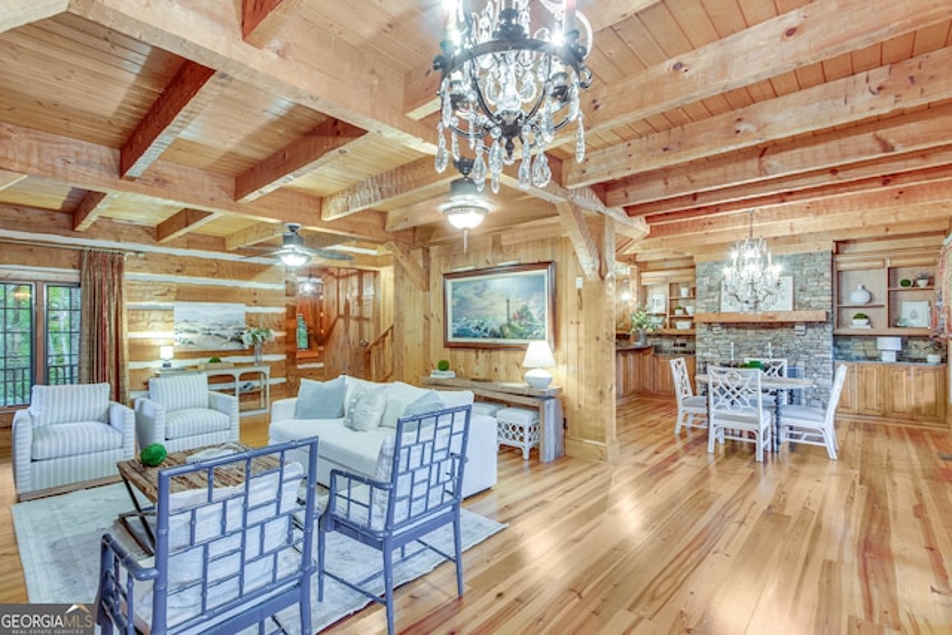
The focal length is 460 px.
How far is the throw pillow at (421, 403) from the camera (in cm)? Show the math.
Edge pixels: (402, 413), (445, 403)
Real size ≈ 33.1 cm
Size in the image = √((445 − 402)² + (413 − 403)²) = 44 px
Depth = focal length × real size ÷ size in the image = 460 × 33.1 ÷ 44 = 346.0 cm
